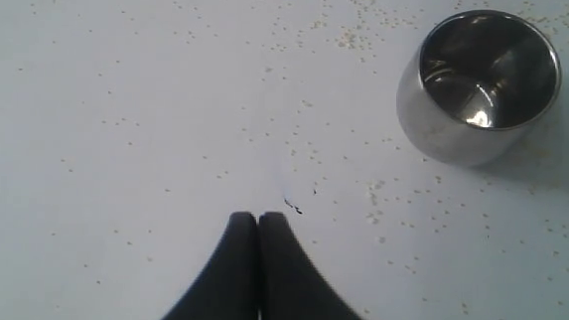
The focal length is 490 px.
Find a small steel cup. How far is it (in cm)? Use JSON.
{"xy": [482, 78], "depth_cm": 30.2}
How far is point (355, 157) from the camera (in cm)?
31.7
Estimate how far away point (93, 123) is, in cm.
34.8
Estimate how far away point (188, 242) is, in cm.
30.9
